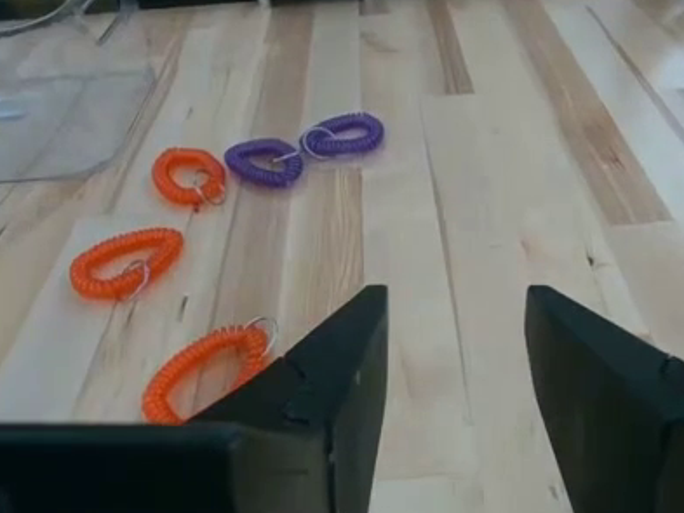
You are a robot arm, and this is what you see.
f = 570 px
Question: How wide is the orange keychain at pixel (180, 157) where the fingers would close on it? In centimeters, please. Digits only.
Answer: 4.9

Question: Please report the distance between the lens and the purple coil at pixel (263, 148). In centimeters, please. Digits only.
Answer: 38.8

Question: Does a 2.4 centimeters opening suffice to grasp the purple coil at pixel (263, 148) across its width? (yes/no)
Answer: No.

